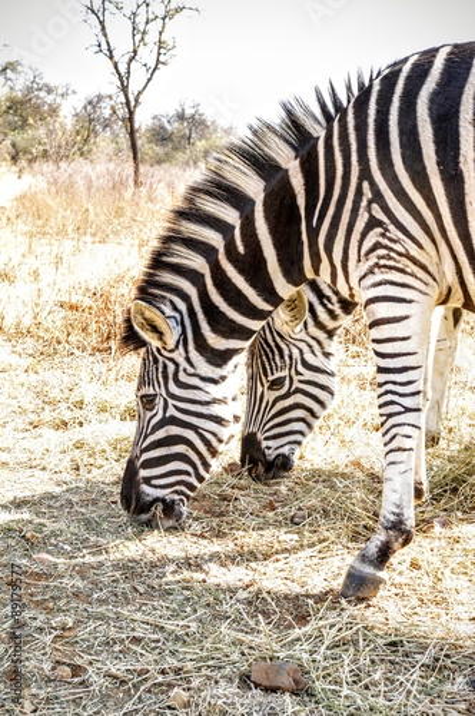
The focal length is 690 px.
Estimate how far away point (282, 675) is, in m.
2.746
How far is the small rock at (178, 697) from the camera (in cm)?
262.3
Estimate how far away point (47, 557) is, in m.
3.664
